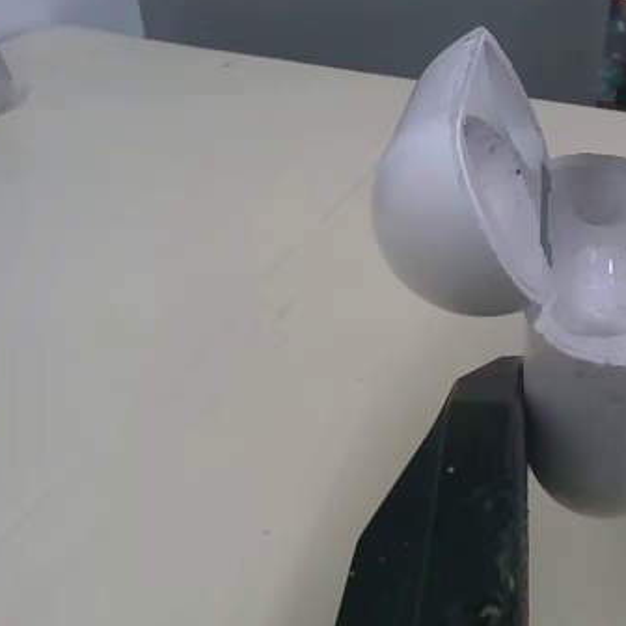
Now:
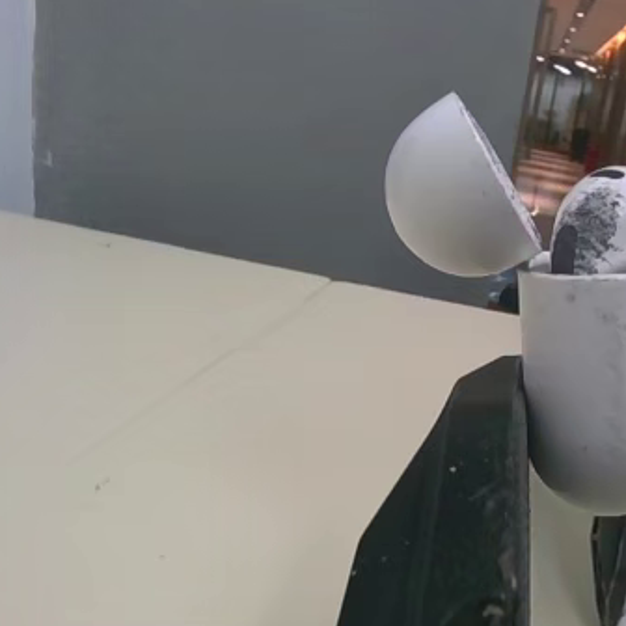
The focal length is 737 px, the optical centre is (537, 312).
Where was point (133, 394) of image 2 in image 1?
[274, 208]
